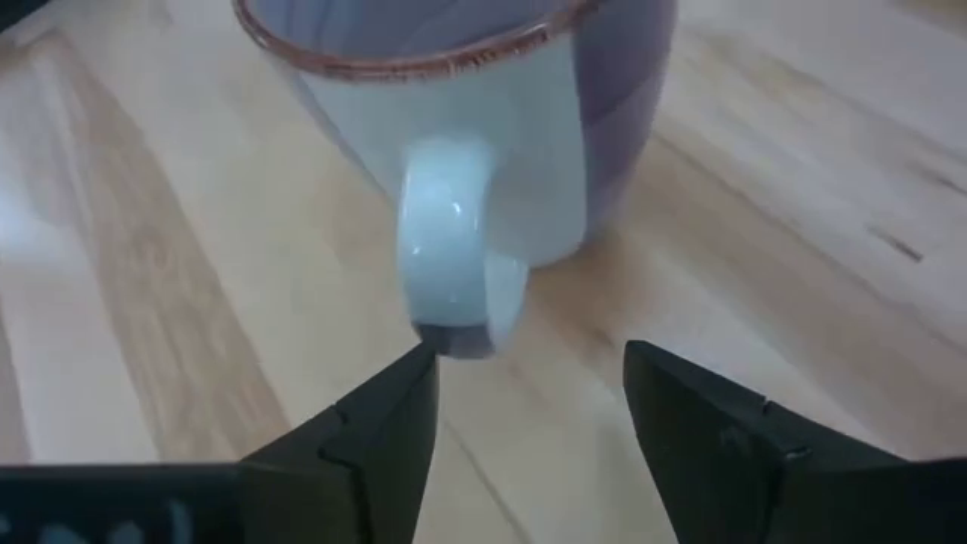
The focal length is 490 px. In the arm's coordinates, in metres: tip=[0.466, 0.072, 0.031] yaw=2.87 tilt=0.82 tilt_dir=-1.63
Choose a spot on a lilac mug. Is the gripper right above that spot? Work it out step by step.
Lilac mug: at (481, 98)
Where the gripper would land: (553, 396)
Offset right in the image ≈ -0.001 m
Offset up in the image ≈ 0.031 m
Image right, in the arm's axes = (cos(yaw), sin(yaw)) = (cos(2.87), sin(2.87)) = (-0.963, 0.268)
Image up, in the arm's axes = (-sin(yaw), cos(yaw)) = (-0.268, -0.963)
Move = offset right · image right + offset up · image up = -0.001 · (-0.963, 0.268) + 0.031 · (-0.268, -0.963) = (-0.007, -0.030) m
Target = tip + move = (0.466, 0.072) + (-0.007, -0.030) = (0.459, 0.042) m
Distance to move = √((-0.007)² + (-0.030)²) = 0.031 m
Lined up (within 0.02 m)? 0.031 ≥ 0.02, so no
